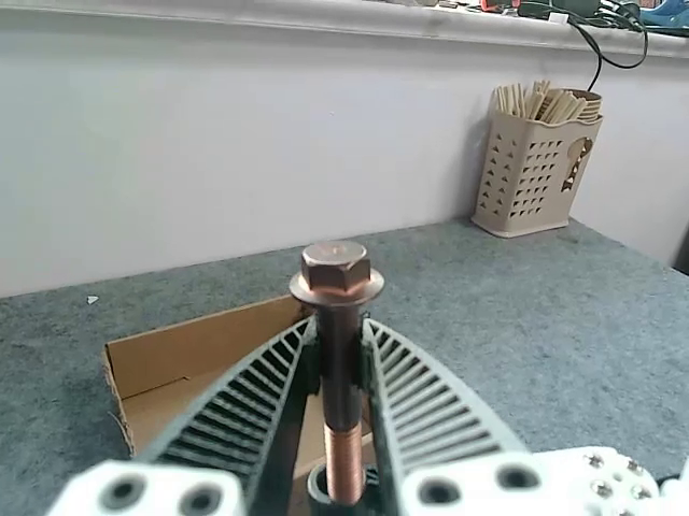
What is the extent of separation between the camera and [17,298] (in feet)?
1.444

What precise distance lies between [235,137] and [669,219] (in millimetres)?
937

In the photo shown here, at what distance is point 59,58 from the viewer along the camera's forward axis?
38.2cm

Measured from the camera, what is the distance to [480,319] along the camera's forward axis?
0.490 meters

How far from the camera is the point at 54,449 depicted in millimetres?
311

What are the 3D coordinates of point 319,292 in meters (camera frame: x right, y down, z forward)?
(-0.006, 0.009, 0.121)

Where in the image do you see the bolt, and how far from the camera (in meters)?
(335, 268), 0.117 meters

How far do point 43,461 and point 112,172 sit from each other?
9.79 inches

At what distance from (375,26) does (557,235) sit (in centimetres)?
39.4

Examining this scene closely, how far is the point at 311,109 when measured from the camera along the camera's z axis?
1.682 feet

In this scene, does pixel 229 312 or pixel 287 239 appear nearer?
pixel 229 312

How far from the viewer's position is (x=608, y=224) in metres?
0.892

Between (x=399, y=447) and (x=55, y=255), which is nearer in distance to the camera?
(x=399, y=447)

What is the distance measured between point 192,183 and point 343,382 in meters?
0.399

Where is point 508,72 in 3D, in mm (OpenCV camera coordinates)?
(212, -239, 630)

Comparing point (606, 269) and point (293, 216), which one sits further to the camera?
point (606, 269)

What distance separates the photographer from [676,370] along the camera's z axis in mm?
452

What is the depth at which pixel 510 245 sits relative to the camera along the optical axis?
0.647 m
